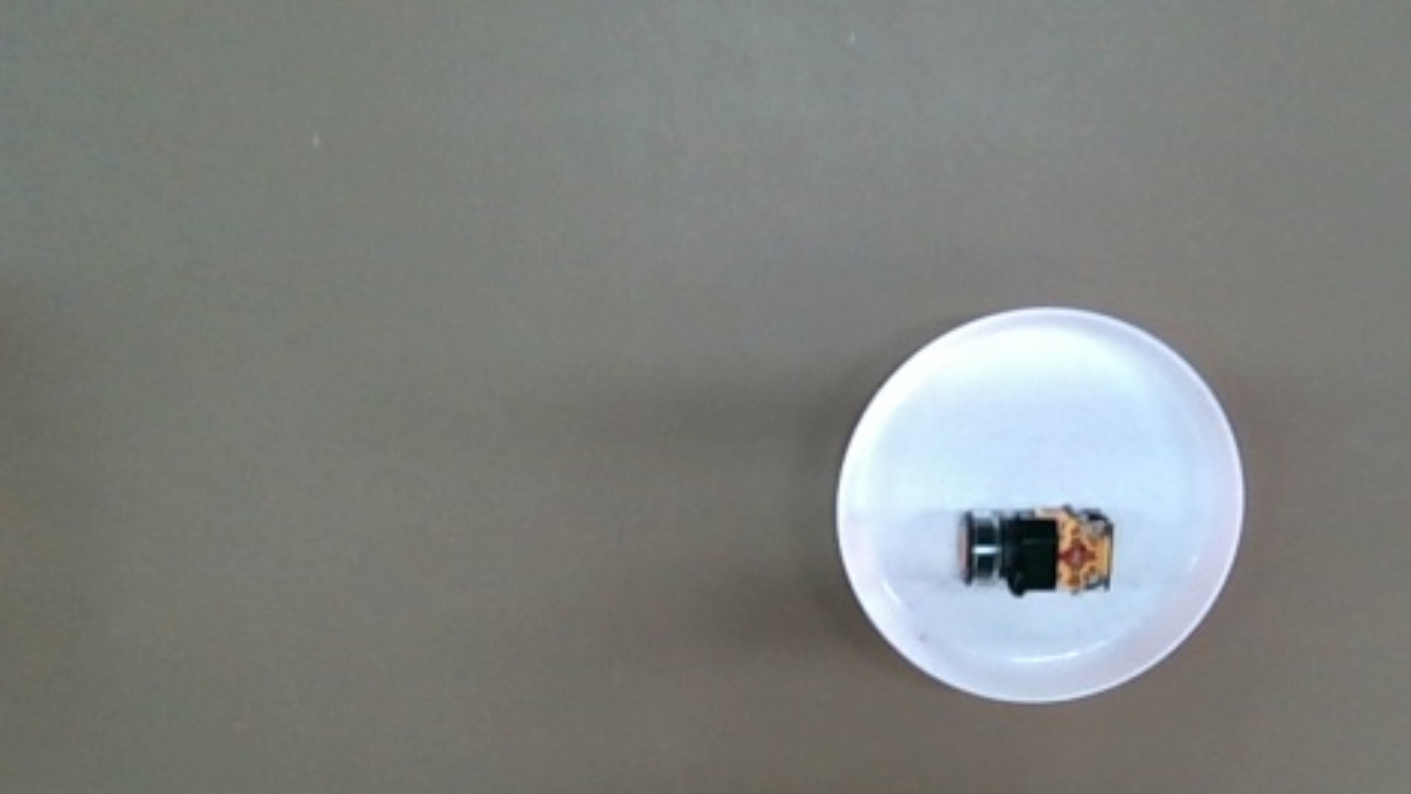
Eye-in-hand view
> More than 27 centimeters wide: is that true of the plate @ <1027, 407>?
no
